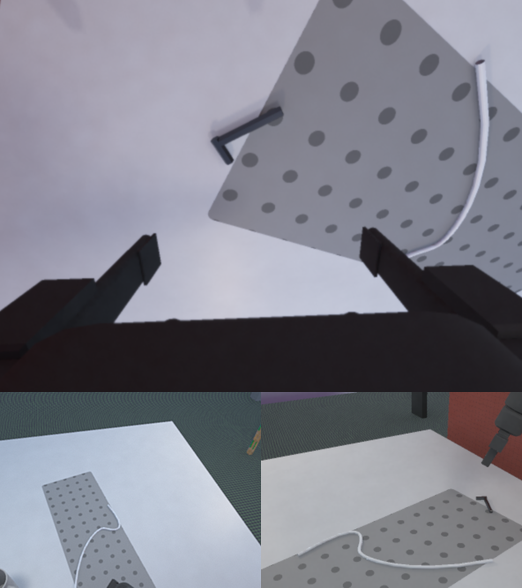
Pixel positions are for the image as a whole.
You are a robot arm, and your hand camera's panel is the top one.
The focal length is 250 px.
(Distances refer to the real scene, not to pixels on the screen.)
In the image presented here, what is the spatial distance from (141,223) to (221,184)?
0.098 m

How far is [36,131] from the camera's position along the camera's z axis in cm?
19.3

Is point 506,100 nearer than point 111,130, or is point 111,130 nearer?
point 111,130

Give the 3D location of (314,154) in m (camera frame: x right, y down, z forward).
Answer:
(0.050, -0.039, 0.233)

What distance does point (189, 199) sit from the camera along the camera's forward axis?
0.821 feet

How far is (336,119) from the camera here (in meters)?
0.214

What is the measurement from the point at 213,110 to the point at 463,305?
188 millimetres

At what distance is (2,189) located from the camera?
22.1 centimetres

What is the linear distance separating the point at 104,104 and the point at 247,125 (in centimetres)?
10.6

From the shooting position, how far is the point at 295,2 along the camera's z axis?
0.528ft

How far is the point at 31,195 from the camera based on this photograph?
8.94 inches

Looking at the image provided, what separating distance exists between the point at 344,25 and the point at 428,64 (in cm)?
7.8

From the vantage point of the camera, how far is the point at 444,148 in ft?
0.806

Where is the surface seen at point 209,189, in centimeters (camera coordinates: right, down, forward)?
(-5.1, -0.7, 24.5)

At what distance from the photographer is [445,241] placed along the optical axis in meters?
0.347

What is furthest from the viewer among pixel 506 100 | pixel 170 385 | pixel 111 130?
pixel 506 100

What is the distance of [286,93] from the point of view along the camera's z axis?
19.6 centimetres

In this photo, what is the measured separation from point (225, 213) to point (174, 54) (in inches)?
5.93

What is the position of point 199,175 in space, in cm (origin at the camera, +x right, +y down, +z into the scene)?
(-5.8, -1.9, 23.3)

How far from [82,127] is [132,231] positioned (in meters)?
0.116

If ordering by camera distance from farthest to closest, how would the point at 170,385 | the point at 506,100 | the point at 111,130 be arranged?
the point at 506,100 > the point at 111,130 > the point at 170,385

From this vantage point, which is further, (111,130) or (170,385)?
(111,130)
